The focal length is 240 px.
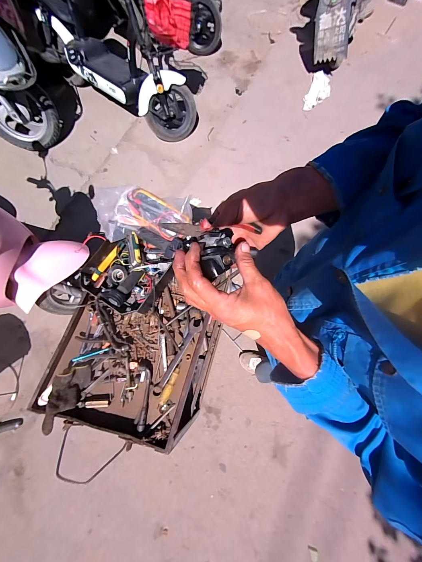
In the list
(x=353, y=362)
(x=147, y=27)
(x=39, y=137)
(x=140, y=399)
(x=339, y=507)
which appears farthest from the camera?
(x=39, y=137)

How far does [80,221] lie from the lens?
1.636 meters

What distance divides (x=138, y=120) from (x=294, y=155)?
3.621ft

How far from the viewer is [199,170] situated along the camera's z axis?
1.704m

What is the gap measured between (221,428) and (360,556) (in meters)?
0.772

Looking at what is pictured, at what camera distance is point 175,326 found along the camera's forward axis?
2.375 ft

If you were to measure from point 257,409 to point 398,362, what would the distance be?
1.224 meters

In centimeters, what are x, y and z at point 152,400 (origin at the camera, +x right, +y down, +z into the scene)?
(-15.9, 33.5, 66.9)

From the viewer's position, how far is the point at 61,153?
67.74 inches

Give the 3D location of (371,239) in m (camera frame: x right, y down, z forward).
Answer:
(0.168, -0.042, 0.242)

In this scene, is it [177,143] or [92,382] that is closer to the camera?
[92,382]

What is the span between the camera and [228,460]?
1148 millimetres

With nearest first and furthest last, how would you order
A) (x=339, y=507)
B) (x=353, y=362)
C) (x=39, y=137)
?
1. (x=353, y=362)
2. (x=339, y=507)
3. (x=39, y=137)

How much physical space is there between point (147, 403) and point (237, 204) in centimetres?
59.7

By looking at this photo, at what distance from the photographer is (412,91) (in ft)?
5.732

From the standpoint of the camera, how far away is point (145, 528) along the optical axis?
109.5cm

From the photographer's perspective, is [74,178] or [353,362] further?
[74,178]

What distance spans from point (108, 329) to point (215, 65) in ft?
7.056

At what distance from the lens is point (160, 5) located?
123.9 centimetres

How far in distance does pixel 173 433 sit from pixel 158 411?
74 millimetres

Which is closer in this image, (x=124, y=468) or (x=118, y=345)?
(x=118, y=345)

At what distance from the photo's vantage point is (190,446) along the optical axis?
1176 millimetres

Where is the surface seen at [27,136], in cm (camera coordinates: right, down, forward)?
(-113.5, -89.5, 165.0)
